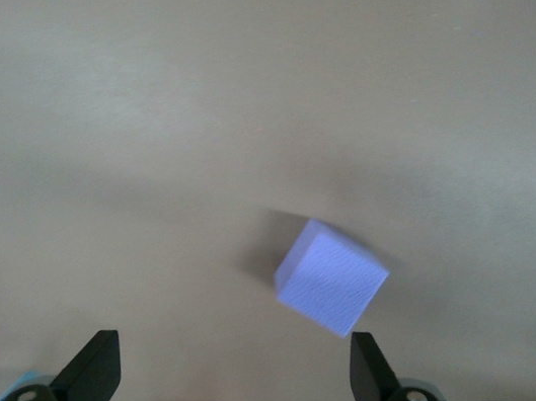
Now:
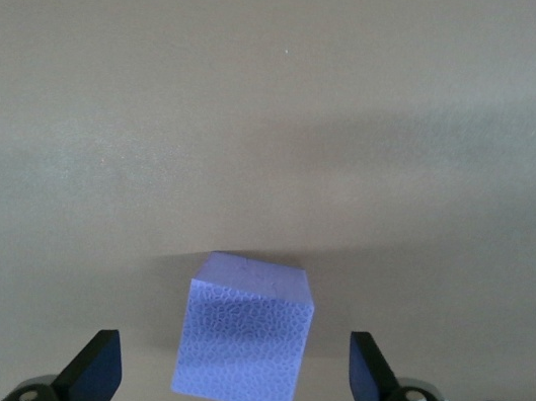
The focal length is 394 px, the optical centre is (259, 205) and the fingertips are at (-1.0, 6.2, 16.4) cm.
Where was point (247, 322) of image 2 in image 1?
[343, 270]
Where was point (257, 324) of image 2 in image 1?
[349, 273]
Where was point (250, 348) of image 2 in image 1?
[339, 287]
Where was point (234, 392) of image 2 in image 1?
[317, 312]
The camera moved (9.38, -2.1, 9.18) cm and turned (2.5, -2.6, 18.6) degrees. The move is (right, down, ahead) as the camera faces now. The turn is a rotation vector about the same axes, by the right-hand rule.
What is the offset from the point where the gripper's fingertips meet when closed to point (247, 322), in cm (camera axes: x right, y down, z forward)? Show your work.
In image 1: (343, 270)
Lens distortion: small
Corrected for the turn = (343, 270) rotated by (-2.5, 2.6, -18.6) degrees = (382, 255)
Disparity in x = 382 - 247 = 135 px
Pixels from centre = 382 - 259 = 123 px
Depth = (focal length * move right - pixels from centre * move ahead) / disparity = (394 * 9.38 - 123 * 9.18) / 135 = (3695.72 - 1129.14) / 135 = 2566.58 / 135 = 19.0 cm
Right of the camera = (x - centre x) * depth / focal length = (247 - 259) * 19.0 / 394 = -0.6 cm
Down from the camera = (y - centre y) * depth / focal length = (322 - 205) * 19.0 / 394 = 5.6 cm
From the fingertips = (right, down, depth) - fingertips = (-0.6, 5.6, 19.0) - (-1.0, 6.2, 16.4) = (0.4, -0.6, 2.6) cm
Between the fingers? no
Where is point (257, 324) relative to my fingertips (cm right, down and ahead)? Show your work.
In image 1: (349, 273)
Lens distortion: small
Corrected for the turn = (349, 273) rotated by (-2.5, 2.6, -18.6) degrees = (389, 256)
Disparity in x = 389 - 257 = 132 px
Pixels from centre = 389 - 259 = 130 px
Depth = (focal length * move right - pixels from centre * move ahead) / disparity = (394 * 9.38 - 130 * 9.18) / 132 = (3695.72 - 1193.4) / 132 = 2502.32 / 132 = 19.0 cm
Right of the camera = (x - centre x) * depth / focal length = (257 - 259) * 19.0 / 394 = -0.1 cm
Down from the camera = (y - centre y) * depth / focal length = (324 - 205) * 19.0 / 394 = 5.7 cm
From the fingertips = (right, down, depth) - fingertips = (-0.1, 5.7, 19.0) - (-1.0, 6.2, 16.4) = (0.9, -0.5, 2.6) cm
Between the fingers? no
